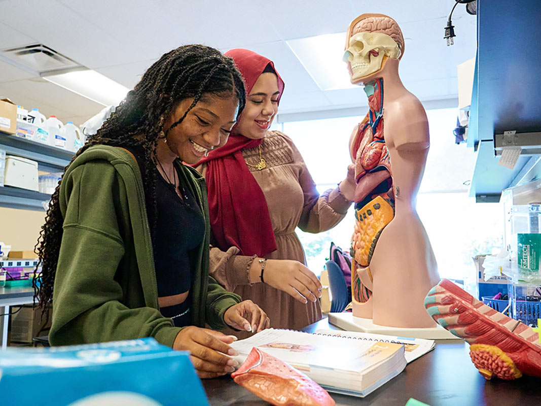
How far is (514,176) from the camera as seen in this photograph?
2.24 m

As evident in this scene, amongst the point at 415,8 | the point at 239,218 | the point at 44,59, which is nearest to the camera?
the point at 239,218

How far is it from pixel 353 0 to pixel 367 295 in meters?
2.61

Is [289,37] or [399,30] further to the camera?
[289,37]

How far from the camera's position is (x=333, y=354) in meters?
0.80

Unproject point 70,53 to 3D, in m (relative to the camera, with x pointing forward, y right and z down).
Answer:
(4.14, -1.80, -1.34)

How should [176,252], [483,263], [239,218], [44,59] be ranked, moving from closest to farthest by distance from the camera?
[176,252] → [239,218] → [483,263] → [44,59]

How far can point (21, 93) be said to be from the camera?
5.09m

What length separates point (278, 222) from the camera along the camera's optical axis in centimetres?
155

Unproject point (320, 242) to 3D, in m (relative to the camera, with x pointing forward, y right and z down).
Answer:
(5.98, 0.65, 0.52)

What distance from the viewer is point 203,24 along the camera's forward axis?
3.72m

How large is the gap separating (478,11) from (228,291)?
0.85 metres

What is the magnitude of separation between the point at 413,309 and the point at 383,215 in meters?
0.28

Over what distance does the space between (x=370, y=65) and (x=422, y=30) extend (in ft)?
8.69

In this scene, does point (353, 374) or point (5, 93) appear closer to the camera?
point (353, 374)

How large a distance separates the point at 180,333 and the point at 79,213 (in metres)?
0.28

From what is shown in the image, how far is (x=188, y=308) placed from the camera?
1085 millimetres

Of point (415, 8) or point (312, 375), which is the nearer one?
point (312, 375)

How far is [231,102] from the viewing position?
1062 mm

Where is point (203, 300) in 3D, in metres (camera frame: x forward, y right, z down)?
(1.11, -0.16, 0.23)

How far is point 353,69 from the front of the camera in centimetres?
149

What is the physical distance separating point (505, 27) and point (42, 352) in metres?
0.83

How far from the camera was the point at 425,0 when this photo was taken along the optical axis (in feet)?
10.8
